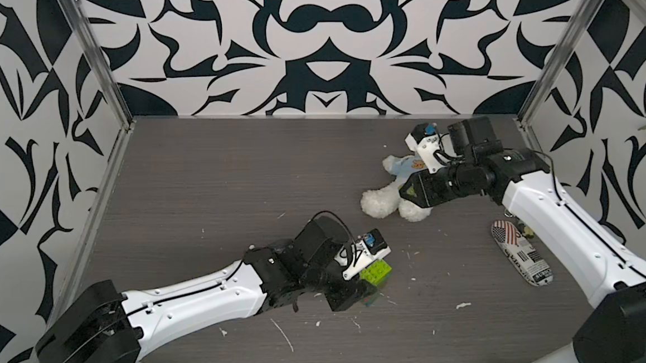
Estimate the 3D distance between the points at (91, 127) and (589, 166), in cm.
124.0
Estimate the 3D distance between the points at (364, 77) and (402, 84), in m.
0.12
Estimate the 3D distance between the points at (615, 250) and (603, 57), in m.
0.68
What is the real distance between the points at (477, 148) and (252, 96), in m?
0.73
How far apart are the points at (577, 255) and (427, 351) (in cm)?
44.0
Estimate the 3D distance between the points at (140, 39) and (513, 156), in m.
0.91
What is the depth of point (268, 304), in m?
0.59
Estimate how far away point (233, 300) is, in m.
0.53
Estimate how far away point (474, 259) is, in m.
0.96
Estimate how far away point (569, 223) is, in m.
0.51
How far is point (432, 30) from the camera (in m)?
1.07
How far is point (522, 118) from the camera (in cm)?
126.6
